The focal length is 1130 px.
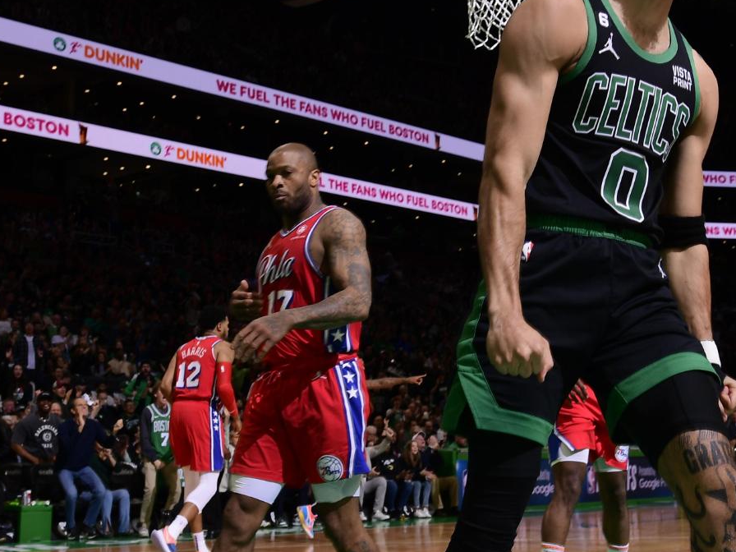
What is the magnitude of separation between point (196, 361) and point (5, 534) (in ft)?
14.5

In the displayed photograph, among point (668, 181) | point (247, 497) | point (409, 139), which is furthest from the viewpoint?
point (409, 139)

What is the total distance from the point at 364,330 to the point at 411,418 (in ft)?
24.8

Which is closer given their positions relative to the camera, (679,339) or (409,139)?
(679,339)

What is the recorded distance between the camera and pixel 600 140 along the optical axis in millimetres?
2670

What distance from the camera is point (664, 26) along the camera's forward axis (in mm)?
2848

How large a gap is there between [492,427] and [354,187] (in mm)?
24613

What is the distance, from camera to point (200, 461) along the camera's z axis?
8.51 metres

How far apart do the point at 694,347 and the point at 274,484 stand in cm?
223

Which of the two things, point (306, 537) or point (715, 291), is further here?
point (715, 291)

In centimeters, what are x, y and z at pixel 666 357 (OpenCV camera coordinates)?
(68, 18, 251)

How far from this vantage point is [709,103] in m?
2.96

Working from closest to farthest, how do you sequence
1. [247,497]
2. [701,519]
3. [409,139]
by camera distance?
1. [701,519]
2. [247,497]
3. [409,139]

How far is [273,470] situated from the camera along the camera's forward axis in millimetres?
4427

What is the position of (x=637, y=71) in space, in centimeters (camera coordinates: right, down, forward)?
(65, -50, 272)

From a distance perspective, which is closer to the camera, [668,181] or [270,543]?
[668,181]

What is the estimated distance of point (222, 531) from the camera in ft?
13.8

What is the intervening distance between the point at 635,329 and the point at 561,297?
7.6 inches

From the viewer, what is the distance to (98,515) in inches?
483

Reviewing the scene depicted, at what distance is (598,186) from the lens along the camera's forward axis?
2647mm

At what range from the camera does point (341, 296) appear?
426 cm

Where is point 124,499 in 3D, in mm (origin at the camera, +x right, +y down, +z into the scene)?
(-2587, 2390, 12368)

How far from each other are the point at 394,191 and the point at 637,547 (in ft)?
62.9
